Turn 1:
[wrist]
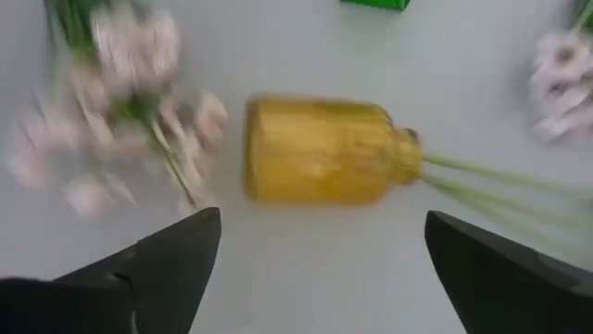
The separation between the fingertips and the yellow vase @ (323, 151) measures 4.7 centimeters.
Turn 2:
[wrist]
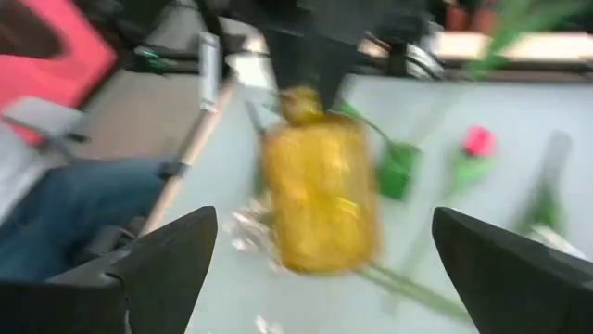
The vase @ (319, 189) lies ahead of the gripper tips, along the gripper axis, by 3.9 centimeters.
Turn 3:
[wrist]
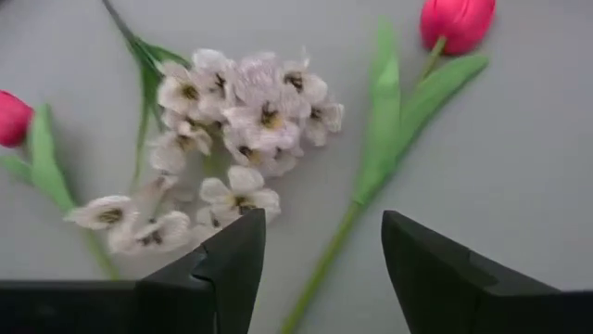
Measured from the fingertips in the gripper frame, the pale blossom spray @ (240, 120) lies 3.6 centimeters to the left, 2.9 centimeters up and 3.4 centimeters forward.
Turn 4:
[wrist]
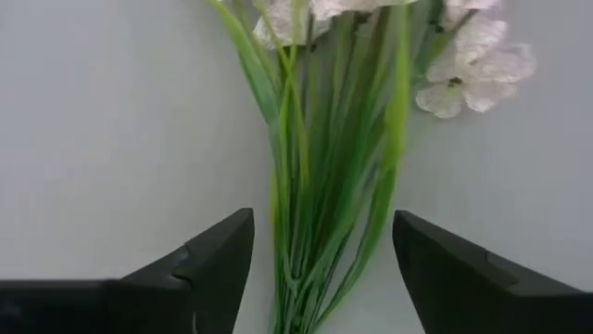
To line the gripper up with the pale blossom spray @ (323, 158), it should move 0.1 centimeters to the left and 2.0 centimeters up.
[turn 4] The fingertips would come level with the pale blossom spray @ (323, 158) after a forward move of 0.8 centimeters.
